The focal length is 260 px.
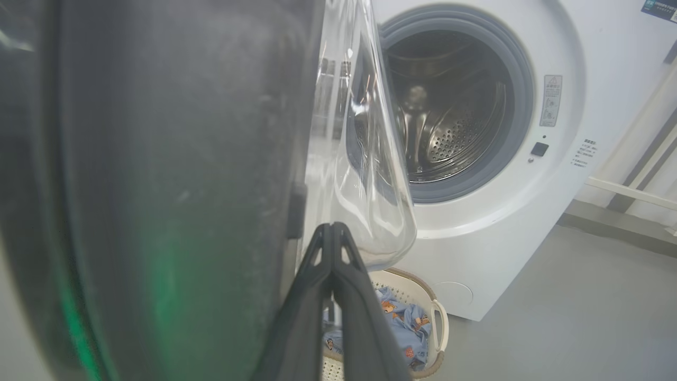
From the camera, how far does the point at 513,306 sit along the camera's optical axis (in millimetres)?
716

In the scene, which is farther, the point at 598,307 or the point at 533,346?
the point at 598,307

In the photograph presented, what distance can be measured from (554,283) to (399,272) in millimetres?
638

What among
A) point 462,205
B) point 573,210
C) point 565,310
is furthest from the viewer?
point 573,210

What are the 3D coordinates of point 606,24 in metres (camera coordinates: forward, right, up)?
(0.336, 0.368, 0.222)

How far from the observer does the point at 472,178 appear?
0.485 metres

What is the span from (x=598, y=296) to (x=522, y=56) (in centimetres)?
90.2

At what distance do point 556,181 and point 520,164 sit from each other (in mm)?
65

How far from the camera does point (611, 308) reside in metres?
0.770

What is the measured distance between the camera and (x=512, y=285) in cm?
78.4

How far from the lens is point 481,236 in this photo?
1.690 feet

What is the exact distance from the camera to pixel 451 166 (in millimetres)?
508

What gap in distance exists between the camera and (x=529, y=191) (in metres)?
0.466

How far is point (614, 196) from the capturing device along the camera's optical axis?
1315 millimetres

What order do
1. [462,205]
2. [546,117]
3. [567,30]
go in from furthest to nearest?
[462,205]
[546,117]
[567,30]

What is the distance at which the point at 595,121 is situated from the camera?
0.389m

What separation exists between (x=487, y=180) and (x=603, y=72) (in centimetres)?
22.5

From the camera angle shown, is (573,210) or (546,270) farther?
(573,210)

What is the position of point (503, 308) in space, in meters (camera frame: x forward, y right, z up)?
(0.701, 0.449, -0.333)

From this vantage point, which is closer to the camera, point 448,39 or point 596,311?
point 448,39

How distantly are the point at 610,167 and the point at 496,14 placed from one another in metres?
1.303

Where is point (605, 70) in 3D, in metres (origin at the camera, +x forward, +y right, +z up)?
(0.358, 0.386, 0.167)

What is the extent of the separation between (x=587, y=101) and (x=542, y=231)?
0.780ft
